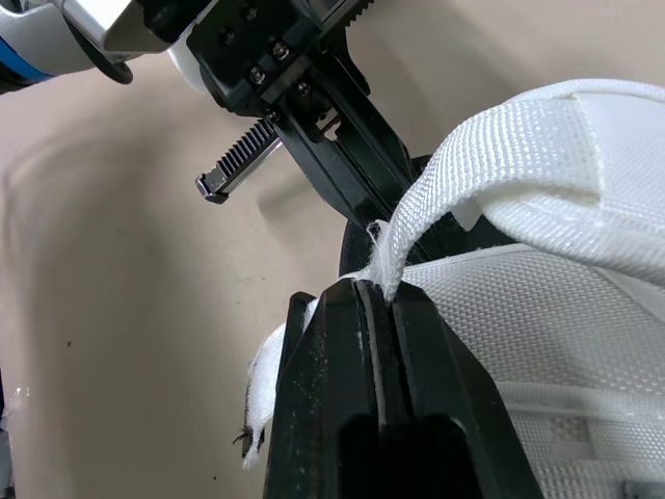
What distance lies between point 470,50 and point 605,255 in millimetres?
191

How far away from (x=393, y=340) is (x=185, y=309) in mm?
157

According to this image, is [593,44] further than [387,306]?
Yes

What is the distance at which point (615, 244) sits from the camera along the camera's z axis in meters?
0.062

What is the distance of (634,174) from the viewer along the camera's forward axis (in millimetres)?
65

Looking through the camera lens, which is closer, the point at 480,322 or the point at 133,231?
the point at 480,322

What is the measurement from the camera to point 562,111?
7.2cm

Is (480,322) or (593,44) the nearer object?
(480,322)

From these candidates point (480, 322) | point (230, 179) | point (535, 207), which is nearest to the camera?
point (535, 207)

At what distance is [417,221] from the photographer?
0.079m

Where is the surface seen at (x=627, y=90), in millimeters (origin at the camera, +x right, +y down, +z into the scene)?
(58, -31, 78)

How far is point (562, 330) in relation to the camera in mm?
98

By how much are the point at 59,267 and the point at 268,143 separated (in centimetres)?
17.1

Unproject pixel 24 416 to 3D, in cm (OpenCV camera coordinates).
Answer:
(-15.7, 8.5, 20.4)

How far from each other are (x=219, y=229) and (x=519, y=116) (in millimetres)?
171

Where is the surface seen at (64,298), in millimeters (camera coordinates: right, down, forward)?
(-151, 28, 226)

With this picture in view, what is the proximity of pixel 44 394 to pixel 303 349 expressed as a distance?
0.680 ft

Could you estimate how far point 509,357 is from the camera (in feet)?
0.318

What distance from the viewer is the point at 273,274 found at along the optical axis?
19.6 centimetres

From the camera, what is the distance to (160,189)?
0.238 meters

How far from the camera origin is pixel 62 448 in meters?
0.190

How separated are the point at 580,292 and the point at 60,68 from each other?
219 millimetres

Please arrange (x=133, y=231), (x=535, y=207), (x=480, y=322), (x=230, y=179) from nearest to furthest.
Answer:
(x=535, y=207) → (x=480, y=322) → (x=230, y=179) → (x=133, y=231)
